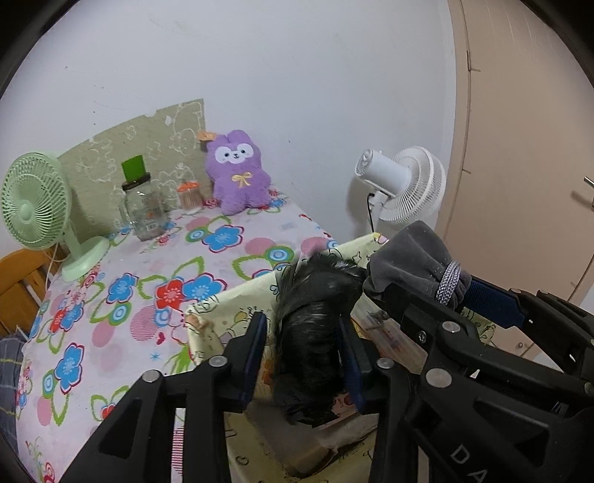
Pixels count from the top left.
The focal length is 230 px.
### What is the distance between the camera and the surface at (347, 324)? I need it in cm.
9.5

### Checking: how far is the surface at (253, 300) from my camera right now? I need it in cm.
17.3

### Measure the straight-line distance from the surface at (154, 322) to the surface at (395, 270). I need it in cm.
29.9

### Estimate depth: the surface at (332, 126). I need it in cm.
61.4

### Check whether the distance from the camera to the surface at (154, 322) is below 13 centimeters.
No

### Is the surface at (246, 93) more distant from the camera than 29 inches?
No

